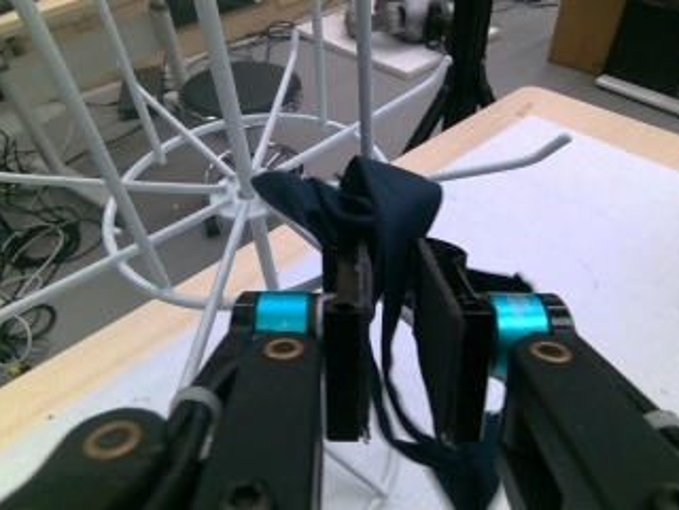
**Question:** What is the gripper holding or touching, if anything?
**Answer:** A dark navy cloth

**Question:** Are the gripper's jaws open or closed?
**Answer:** Slightly open

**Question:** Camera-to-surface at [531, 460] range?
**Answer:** 69 millimeters.

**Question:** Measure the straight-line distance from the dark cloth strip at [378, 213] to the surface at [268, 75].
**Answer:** 1212 millimeters.

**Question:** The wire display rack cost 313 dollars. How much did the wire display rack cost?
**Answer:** 313 dollars

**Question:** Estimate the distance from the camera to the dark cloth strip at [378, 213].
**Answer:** 114 millimeters.

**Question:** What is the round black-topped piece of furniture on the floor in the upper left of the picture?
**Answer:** Stool

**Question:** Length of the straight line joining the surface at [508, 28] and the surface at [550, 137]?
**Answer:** 2376 millimeters.

